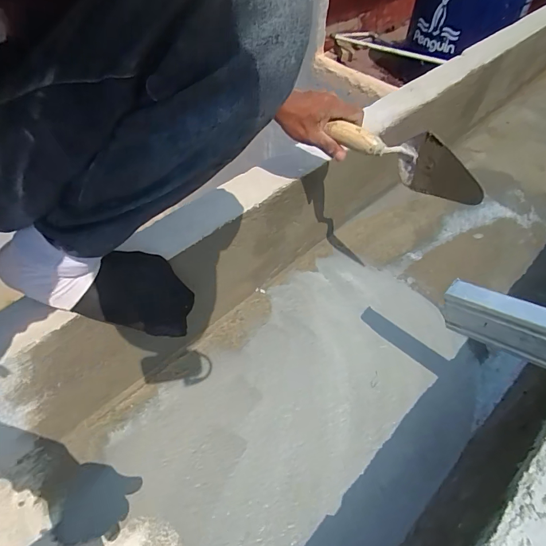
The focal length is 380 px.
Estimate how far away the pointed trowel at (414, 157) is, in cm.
56.6
